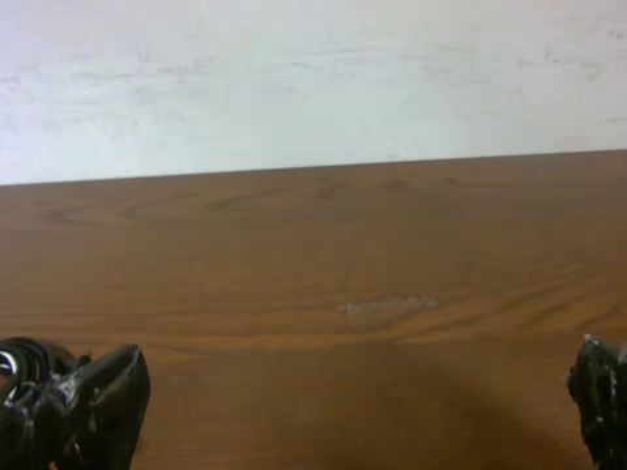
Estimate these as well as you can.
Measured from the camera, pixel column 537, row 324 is 0.32 m away.
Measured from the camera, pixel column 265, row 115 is 0.58 m away.
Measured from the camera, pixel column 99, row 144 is 0.60 m away.
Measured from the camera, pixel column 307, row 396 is 0.29 m away.
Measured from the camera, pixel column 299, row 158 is 0.61 m away.
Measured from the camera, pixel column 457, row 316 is 0.34 m away.
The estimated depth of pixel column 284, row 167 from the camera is 0.61 m.
